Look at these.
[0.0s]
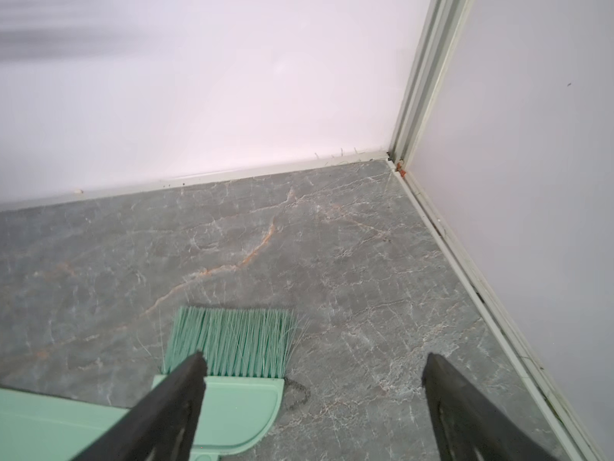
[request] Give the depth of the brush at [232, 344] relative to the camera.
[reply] 276 mm
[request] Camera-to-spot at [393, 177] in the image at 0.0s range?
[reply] 427 mm
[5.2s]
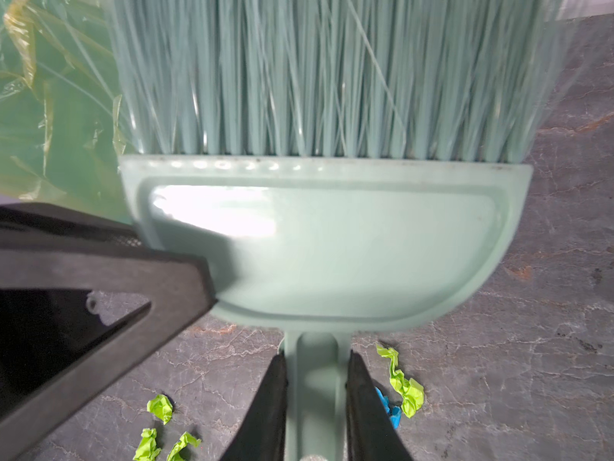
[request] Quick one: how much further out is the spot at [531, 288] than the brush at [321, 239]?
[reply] 154 mm
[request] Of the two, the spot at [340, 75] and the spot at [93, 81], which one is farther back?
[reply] the spot at [93, 81]
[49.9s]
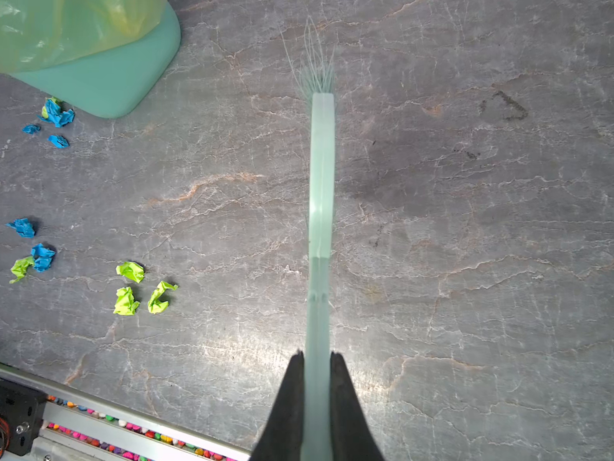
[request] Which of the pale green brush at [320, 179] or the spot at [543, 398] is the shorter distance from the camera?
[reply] the pale green brush at [320, 179]
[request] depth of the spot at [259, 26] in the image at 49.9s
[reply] 351 mm
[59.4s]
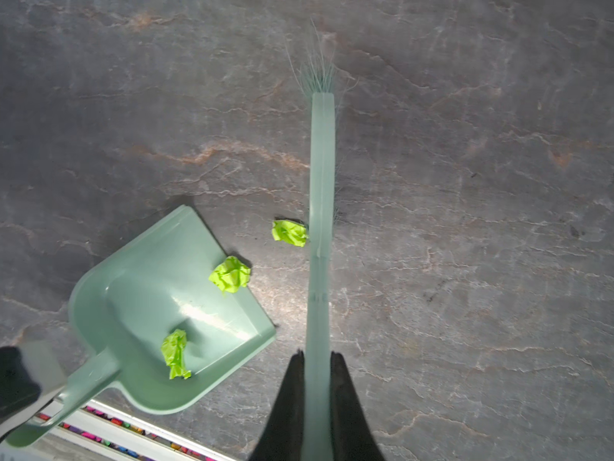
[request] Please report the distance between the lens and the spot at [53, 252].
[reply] 259 mm
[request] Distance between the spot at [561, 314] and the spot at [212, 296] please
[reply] 340 mm
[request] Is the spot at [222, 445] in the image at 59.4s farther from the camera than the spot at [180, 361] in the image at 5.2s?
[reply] nope
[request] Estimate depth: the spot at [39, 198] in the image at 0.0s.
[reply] 394 mm
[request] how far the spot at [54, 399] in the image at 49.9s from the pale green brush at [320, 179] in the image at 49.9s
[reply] 493 mm
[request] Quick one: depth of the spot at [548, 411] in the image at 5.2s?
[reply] 203 mm
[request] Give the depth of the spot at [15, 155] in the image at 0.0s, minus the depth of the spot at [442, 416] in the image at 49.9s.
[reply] 89 mm
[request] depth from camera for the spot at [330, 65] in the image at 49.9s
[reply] 326 mm
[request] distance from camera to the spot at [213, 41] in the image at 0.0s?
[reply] 316 mm
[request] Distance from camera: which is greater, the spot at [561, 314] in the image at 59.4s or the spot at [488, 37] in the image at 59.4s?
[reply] the spot at [561, 314] in the image at 59.4s
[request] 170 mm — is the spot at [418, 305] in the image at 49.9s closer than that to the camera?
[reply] nope
